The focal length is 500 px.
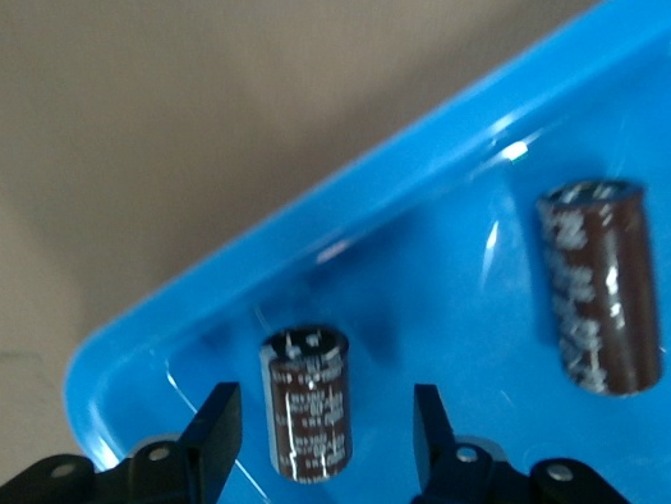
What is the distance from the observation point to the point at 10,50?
17.1 centimetres

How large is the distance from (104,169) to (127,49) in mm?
43

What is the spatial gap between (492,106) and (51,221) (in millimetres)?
162

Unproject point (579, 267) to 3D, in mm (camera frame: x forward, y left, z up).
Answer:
(142, -71, -5)

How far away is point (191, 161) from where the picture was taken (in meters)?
0.17

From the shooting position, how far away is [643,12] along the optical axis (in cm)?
11.2

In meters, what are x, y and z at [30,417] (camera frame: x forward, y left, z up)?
(0.219, 0.131, -0.071)

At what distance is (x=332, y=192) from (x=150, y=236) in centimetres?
8.5

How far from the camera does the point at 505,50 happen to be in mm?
150

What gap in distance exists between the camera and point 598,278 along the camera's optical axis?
0.14m

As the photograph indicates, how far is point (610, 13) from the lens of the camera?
0.371 feet

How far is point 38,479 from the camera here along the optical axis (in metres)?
0.11

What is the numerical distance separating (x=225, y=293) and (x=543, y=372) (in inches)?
4.61

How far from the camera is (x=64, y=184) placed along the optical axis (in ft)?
0.60

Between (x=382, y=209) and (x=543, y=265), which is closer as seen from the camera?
(x=382, y=209)

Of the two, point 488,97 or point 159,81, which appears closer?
point 488,97

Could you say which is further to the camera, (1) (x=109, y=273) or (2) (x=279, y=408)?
(1) (x=109, y=273)
